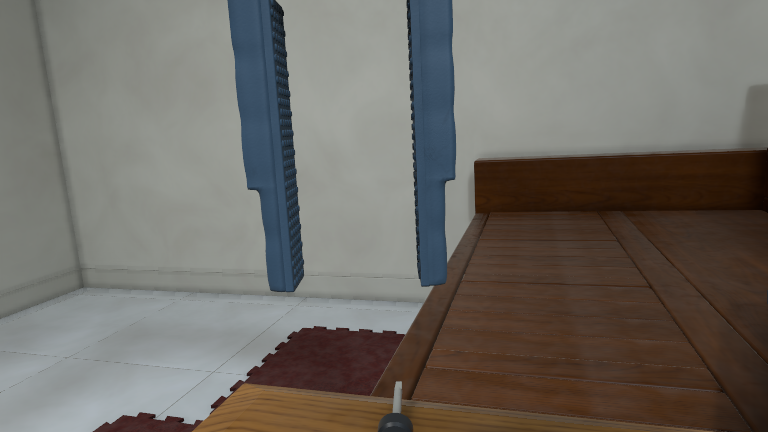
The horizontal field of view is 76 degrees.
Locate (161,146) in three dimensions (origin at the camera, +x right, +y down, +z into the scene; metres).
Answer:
(-1.006, -0.314, 2.241)

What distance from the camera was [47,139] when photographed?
2.344 meters

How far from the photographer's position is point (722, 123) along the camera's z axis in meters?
1.618

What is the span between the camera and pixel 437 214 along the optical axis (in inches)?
7.95

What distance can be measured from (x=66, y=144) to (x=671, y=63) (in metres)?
2.594

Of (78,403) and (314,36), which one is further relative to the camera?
(314,36)

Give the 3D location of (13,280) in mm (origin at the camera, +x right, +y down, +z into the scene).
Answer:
(-1634, 284, 2186)

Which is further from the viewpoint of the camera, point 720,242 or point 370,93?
point 370,93

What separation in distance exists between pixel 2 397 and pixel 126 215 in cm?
106.8

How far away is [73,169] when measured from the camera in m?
2.407

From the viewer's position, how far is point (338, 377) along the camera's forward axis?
1432mm

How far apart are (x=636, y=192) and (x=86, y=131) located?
236.2cm

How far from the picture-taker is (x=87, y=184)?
2400 mm

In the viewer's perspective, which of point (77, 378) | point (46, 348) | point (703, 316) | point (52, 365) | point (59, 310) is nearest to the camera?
point (703, 316)

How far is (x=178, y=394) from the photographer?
140.9cm

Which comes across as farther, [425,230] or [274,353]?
[274,353]

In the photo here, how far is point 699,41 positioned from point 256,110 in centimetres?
183.2

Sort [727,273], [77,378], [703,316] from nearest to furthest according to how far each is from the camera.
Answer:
[703,316] < [727,273] < [77,378]

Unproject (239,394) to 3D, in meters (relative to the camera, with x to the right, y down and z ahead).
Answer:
(-0.102, 0.126, 0.349)

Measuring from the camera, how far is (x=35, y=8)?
2290 millimetres

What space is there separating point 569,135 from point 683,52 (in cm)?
42.6

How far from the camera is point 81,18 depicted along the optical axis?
7.325ft

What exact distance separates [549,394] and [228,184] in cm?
186.1
